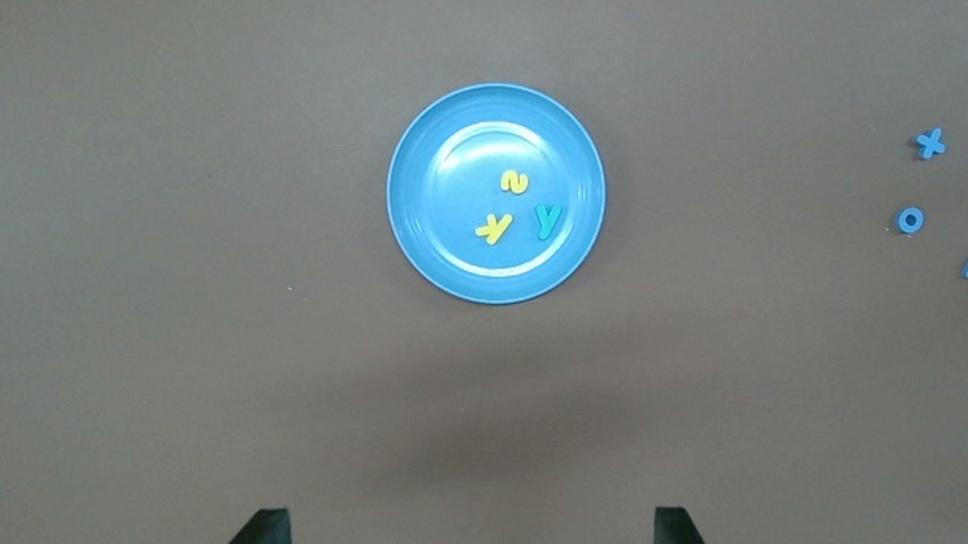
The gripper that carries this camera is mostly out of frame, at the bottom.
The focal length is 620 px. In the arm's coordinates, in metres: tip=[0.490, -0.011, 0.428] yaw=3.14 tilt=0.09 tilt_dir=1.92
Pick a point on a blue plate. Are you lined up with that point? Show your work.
Blue plate: at (442, 217)
Where the gripper would land: (487, 276)
Gap right in the picture ≈ -0.040 m
Gap up in the picture ≈ 0.056 m
Picture right, in the arm's axes = (cos(yaw), sin(yaw)) = (cos(3.14), sin(3.14)) = (-1.000, 0.002)
Picture up, in the arm's axes = (-sin(yaw), cos(yaw)) = (-0.002, -1.000)
Move = gap right × picture right + gap up × picture up = -0.040 × (-1.000, 0.002) + 0.056 × (-0.002, -1.000) = (0.040, -0.056) m
Goal = tip + move = (0.490, -0.011) + (0.040, -0.056) = (0.530, -0.067) m
Length of the move = √(0.040² + (-0.056)²) = 0.069 m
Lined up (within 0.02 m)? 0.069 ≥ 0.02, so no
